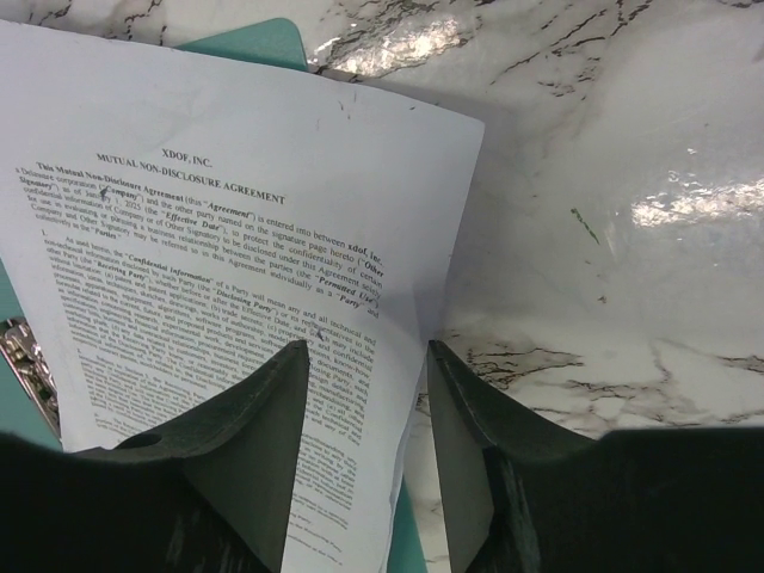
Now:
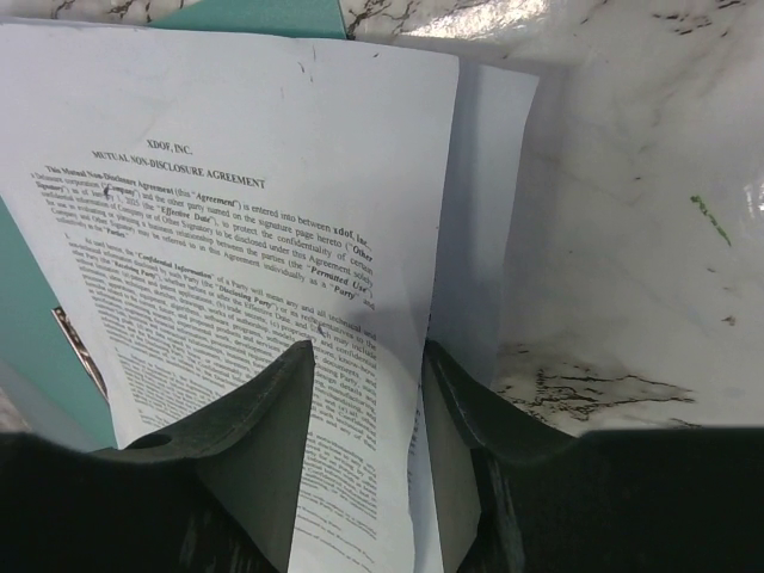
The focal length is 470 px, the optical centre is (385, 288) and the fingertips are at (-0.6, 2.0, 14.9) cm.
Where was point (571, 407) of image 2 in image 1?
[494, 379]
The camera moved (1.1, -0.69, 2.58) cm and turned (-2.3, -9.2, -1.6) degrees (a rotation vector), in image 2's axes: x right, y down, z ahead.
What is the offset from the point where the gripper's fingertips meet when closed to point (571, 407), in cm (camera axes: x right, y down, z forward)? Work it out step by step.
In image 1: (494, 379)
Lens distortion: small
Corrected for the turn = (494, 379) rotated by (2.3, 9.2, 1.6) degrees = (574, 368)
Shift in y = 368 - 407 = -39 px
Pixels from centre = 368 - 288 = 80 px
Depth = (focal length * move down - pixels from centre * move ahead) / shift = (470 * (-0.69) - 80 * 2.58) / (-39) = (-324.3 - 206.4) / (-39) = -530.7 / (-39) = 13.6 cm
Right of the camera = (x - centre x) * depth / focal length = (571 - 385) * 13.6 / 470 = 5.4 cm
Down from the camera = (y - centre y) * depth / focal length = (407 - 288) * 13.6 / 470 = 3.4 cm
Offset = (right, down, depth) - fingertips = (5.4, 3.4, 13.6) - (-0.6, 2.0, 14.9) = (6.0, 1.4, -1.3) cm
Between the fingers? no
